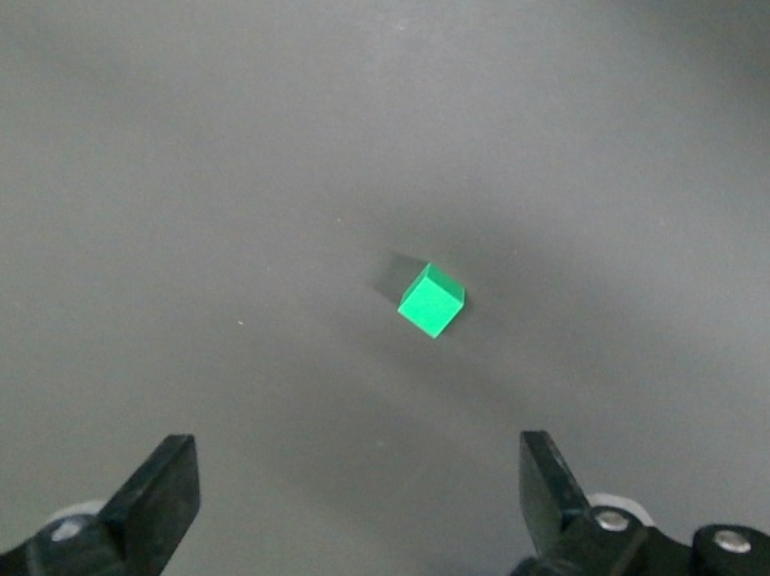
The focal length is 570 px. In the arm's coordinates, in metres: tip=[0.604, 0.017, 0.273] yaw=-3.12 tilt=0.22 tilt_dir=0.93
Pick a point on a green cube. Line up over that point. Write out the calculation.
Green cube: at (435, 298)
Where the gripper would land: (432, 244)
Gap right in the image: about 0.004 m
Gap up in the image: about -0.033 m
Image right, in the arm's axes = (cos(yaw), sin(yaw)) = (cos(-3.12), sin(-3.12)) = (-1.000, -0.022)
Image up, in the arm's axes = (-sin(yaw), cos(yaw)) = (0.022, -1.000)
Move = gap right * image right + gap up * image up = 0.004 * (-1.000, -0.022) + (-0.033) * (0.022, -1.000) = (-0.005, 0.033) m
New position = tip + move = (0.604, 0.017) + (-0.005, 0.033) = (0.599, 0.050) m
Distance to move = sqrt((-0.005)^2 + 0.033^2) = 0.033 m
Lined up before moving (within 0.02 m)? 0.033 >= 0.02, so no
